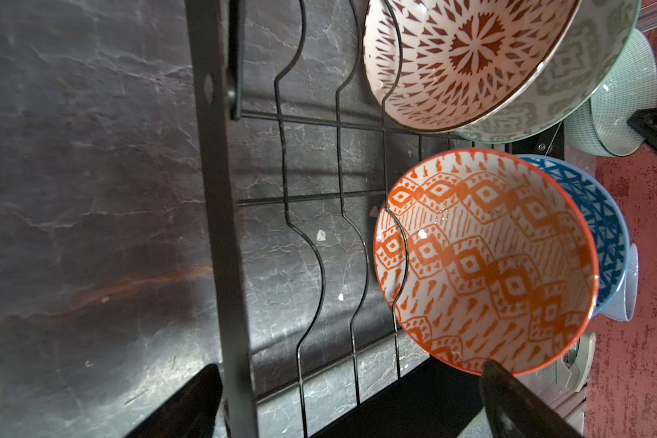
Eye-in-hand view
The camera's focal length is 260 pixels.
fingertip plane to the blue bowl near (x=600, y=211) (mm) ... 78
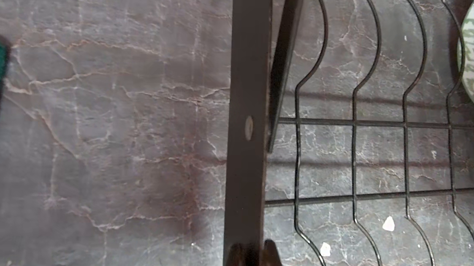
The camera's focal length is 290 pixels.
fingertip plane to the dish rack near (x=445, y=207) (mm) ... 80
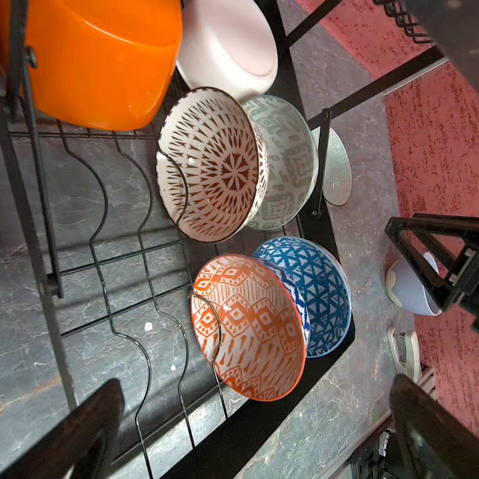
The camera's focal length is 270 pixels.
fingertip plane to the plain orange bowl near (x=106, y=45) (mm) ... 119
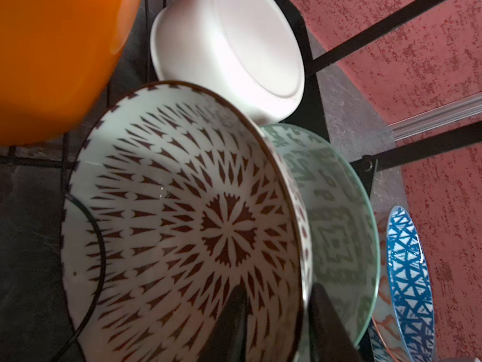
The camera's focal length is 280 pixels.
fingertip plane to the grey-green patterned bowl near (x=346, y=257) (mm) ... 32
